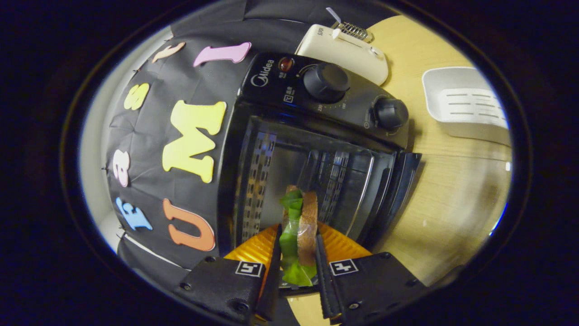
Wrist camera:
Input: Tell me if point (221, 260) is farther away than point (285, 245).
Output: No
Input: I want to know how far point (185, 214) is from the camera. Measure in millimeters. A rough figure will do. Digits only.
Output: 495
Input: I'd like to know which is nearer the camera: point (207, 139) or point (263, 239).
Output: point (263, 239)
